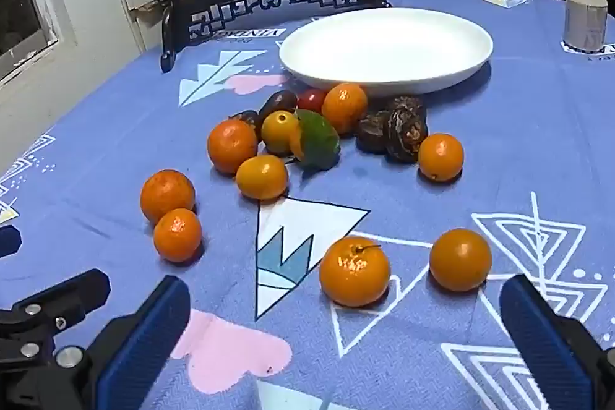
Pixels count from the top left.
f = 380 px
Prompt: Suppose someone insists the stemmed mandarin at x=354, y=271 is not closer to the camera than the green leaf. Are they right or wrong?
[a] wrong [b] right
Response: [a] wrong

Prompt: If the photo is rotated 90 degrees clockwise, which ends up farther left: the stemmed mandarin at x=354, y=271 or the green leaf?
[a] the stemmed mandarin [b] the green leaf
Response: [a] the stemmed mandarin

